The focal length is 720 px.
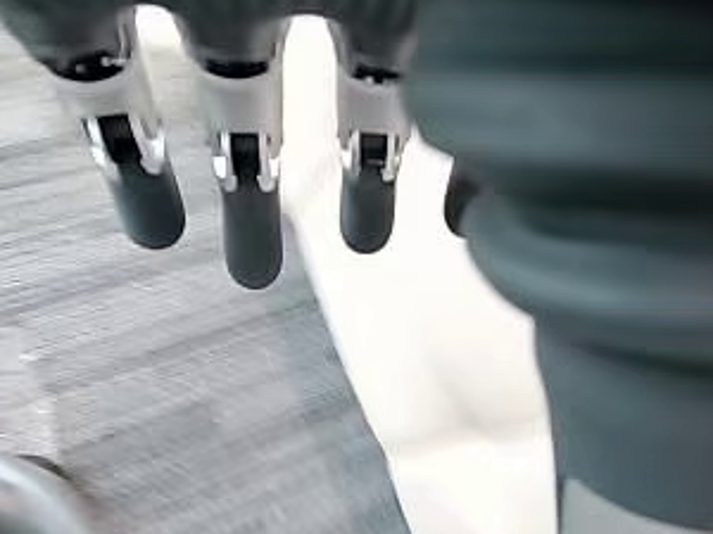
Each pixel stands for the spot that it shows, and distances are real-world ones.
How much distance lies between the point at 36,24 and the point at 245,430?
538 mm

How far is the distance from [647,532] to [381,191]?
119 mm

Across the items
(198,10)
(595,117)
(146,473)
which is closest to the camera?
(595,117)

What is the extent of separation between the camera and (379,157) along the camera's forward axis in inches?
6.60

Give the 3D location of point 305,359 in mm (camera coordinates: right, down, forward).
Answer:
(-47, 84, 644)

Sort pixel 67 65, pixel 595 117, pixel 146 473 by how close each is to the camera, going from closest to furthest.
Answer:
pixel 595 117
pixel 67 65
pixel 146 473

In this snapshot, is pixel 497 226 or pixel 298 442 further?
pixel 298 442

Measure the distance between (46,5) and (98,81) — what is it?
0.171 feet

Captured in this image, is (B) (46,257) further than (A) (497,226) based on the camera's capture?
Yes

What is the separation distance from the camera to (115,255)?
0.633 metres

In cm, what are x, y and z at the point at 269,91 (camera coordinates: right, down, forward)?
(-1.8, -3.4, 15.3)

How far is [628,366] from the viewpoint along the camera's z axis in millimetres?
63

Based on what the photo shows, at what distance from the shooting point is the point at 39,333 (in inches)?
23.23

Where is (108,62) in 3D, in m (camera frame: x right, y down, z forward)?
(-0.043, -0.034, 0.133)

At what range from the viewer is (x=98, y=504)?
1.798ft

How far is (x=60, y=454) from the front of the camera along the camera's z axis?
0.556 m

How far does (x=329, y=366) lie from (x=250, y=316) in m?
0.083

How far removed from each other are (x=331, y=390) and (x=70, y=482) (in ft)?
0.761

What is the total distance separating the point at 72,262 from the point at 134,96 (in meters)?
0.514

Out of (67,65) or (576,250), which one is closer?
(576,250)

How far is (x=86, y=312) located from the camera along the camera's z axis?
608 millimetres

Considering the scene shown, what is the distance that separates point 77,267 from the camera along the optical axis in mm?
620

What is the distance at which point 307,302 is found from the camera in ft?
2.185
